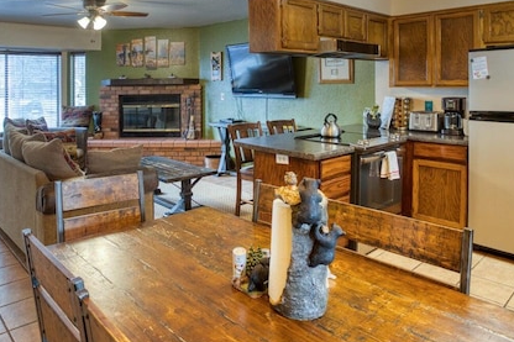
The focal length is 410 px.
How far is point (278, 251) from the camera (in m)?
1.088
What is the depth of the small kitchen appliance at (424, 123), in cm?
408.6
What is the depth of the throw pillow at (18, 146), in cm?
343.8
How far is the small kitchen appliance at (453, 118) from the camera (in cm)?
395.3
